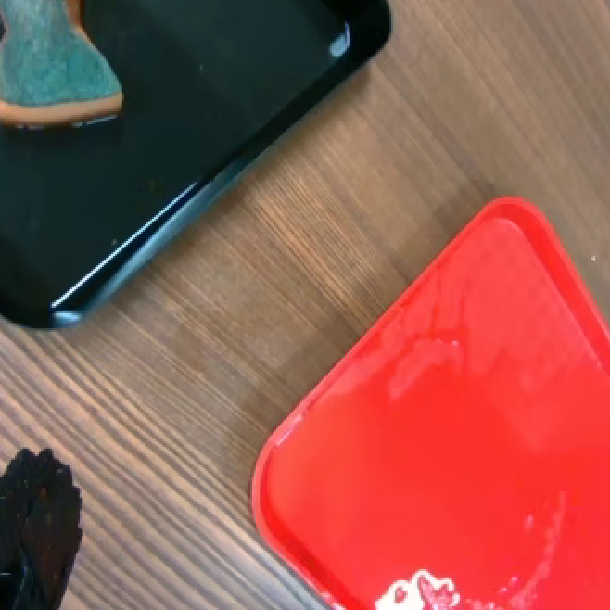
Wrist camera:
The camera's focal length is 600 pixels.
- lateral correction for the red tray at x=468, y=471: right
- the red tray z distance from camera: 43.5 centimeters
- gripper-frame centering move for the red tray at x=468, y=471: right: 6.7 centimeters, then down: 24.5 centimeters
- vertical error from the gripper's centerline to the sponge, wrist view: up: 3.3 centimeters
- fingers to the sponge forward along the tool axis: 21.0 centimeters
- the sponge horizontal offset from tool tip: left: 14.5 centimeters
